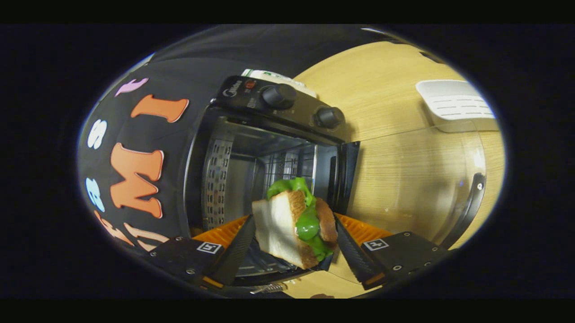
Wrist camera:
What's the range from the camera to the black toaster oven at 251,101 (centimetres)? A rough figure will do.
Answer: 13 centimetres
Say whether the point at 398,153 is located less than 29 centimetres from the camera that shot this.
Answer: yes
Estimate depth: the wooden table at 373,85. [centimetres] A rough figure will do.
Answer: 20 centimetres
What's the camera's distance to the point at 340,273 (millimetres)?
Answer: 169 millimetres
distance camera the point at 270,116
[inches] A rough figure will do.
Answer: 6 inches
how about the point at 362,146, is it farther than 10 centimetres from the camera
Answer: yes
